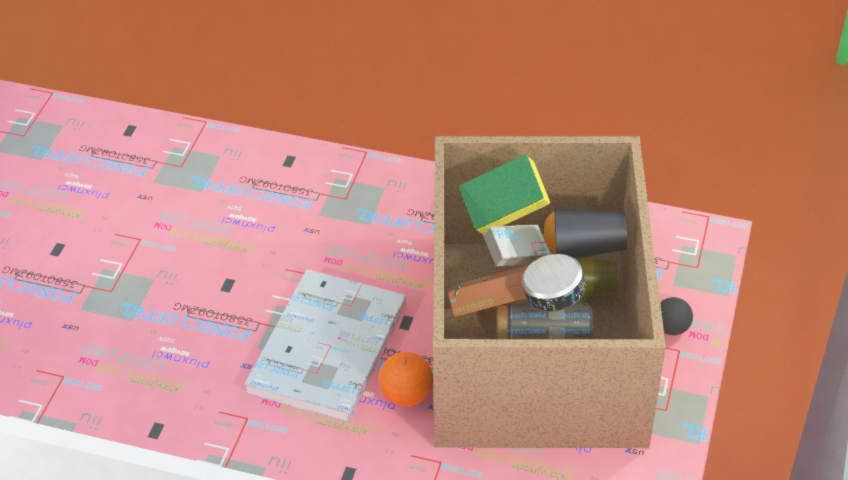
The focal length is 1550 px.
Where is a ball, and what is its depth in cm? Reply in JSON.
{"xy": [676, 315], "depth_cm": 226.3}
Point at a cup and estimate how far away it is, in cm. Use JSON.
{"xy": [589, 232], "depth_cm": 218.0}
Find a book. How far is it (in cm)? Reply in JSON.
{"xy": [326, 345], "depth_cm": 226.9}
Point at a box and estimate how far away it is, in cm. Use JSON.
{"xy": [515, 244], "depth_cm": 221.7}
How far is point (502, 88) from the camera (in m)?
3.766
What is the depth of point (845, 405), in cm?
205.0
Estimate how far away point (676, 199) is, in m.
3.499
